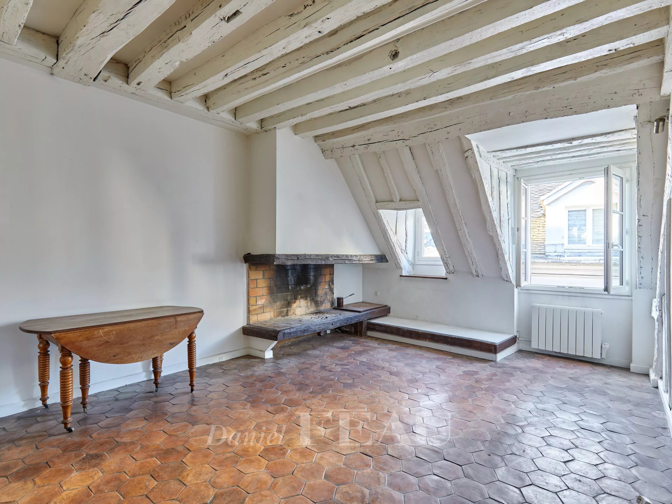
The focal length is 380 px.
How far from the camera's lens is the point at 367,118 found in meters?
3.62

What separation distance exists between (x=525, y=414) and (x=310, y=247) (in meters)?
2.65

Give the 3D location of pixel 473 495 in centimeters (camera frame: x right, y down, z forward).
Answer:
(67, 120, 186)

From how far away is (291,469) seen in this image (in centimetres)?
205

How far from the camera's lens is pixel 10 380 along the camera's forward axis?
264 cm

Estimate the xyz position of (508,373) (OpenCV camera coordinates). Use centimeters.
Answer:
(170, 121, 375)

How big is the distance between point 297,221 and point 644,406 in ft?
11.4

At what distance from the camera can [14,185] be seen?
2.66 meters

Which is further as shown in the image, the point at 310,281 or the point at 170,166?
the point at 310,281

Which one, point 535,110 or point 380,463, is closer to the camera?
point 380,463

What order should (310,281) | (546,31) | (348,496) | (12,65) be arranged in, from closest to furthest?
1. (348,496)
2. (546,31)
3. (12,65)
4. (310,281)

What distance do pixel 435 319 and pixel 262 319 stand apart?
7.83 feet

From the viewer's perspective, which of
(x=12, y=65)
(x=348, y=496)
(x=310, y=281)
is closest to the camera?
(x=348, y=496)

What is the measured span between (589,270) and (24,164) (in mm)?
5563

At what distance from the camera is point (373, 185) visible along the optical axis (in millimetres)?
4828

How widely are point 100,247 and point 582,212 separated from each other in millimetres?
5083

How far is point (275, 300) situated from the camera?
4.51 metres

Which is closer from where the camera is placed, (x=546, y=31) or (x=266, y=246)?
(x=546, y=31)

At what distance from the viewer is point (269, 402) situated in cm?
294

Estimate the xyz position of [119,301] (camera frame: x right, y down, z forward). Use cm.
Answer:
(-187, 43, 319)

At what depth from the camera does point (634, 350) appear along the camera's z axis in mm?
3823

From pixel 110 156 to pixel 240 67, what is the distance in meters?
1.39

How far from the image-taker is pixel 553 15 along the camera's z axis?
7.26ft
